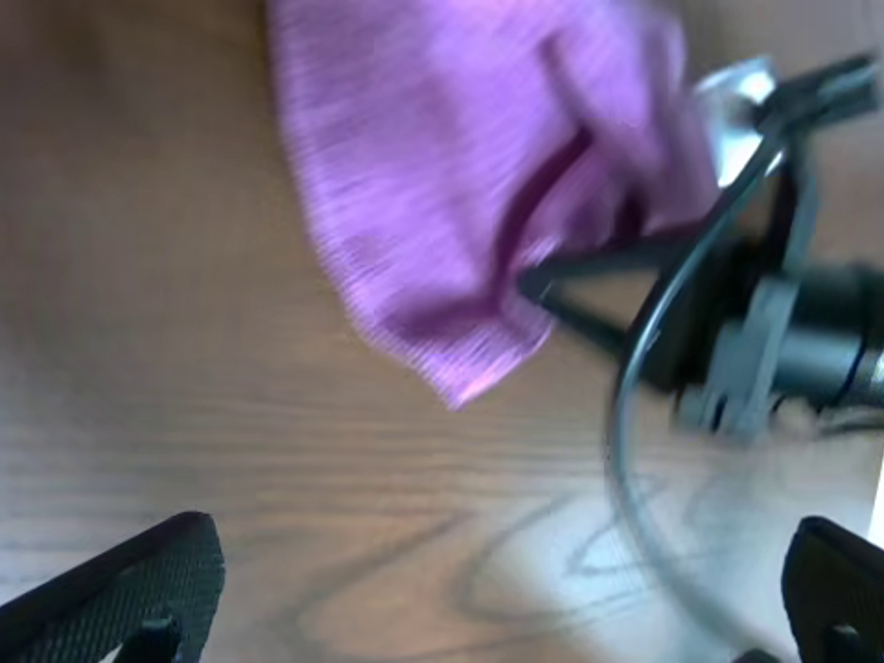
Camera frame vertical offset sign from the gripper's centerline for the cloth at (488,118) = Up
gripper lateral delta to the cloth = Left by 0.003 m
forward reach from fingertips to the cloth = 0.212 m
